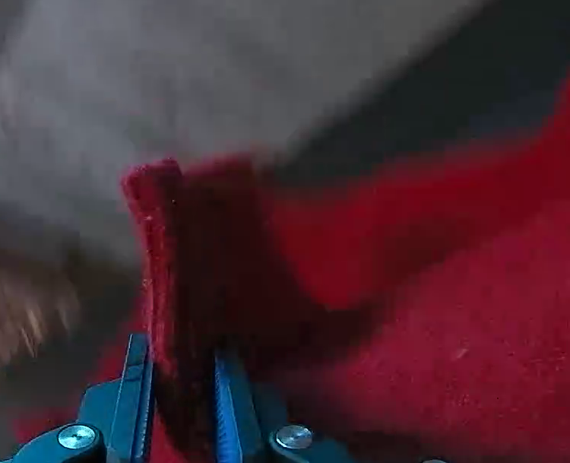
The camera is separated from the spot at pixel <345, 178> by 31.0 centimeters.
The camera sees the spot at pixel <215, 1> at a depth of 38.5 centimeters.
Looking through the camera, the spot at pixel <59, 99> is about 45.8 centimeters away.
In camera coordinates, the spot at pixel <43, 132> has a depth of 49.1 centimeters.
